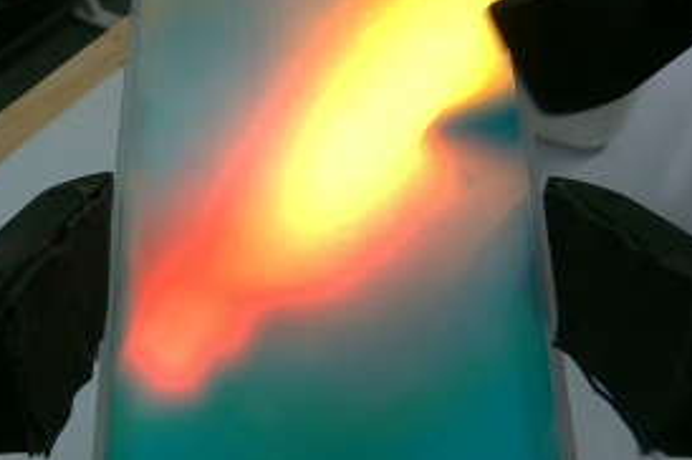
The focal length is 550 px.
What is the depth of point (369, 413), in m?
0.075
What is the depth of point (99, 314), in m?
0.079
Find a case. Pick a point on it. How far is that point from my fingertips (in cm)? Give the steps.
Where the fingertips would meet: pixel (321, 226), depth ≈ 11.4 cm
Case: pixel (334, 203), depth ≈ 8.4 cm
Ahead = object depth − fingertip depth = 8.4 − 11.4 = -3.0 cm
Right of the fingertips ≈ -0.1 cm
Down from the fingertips ≈ -0.5 cm
Distance = √(ahead² + right² + down²) = √((-3.0)² + (-0.1)² + (-0.5)²) = 3.0 cm
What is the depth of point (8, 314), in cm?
6.4
